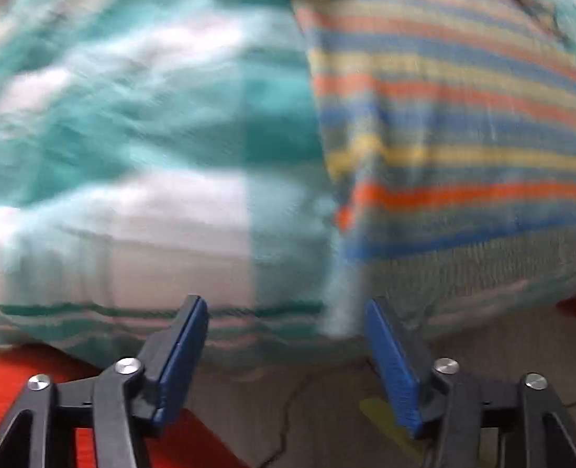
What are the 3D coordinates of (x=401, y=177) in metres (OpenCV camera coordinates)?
(0.062, -0.030, 0.167)

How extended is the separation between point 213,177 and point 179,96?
0.239ft

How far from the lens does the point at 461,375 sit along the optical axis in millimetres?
70

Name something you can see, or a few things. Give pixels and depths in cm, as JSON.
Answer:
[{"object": "striped knit shirt", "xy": [462, 124], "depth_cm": 19.0}]

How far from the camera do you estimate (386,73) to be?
20.2 cm

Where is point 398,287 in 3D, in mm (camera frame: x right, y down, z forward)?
(56, 28, 158)

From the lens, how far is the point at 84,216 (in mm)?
159

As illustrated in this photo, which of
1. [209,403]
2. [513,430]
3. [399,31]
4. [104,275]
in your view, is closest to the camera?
[513,430]

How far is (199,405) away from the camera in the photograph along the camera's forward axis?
1.851ft

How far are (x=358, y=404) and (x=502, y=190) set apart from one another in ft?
1.796

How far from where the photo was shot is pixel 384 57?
208mm

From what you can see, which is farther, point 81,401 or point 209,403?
point 209,403

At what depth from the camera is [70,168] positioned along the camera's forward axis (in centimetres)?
18.1

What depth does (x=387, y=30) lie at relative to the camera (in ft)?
0.728

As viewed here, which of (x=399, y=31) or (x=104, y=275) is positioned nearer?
(x=104, y=275)

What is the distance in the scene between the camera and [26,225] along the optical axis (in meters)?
0.162

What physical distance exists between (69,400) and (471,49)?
1.138 feet

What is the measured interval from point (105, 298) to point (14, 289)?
7.5 centimetres
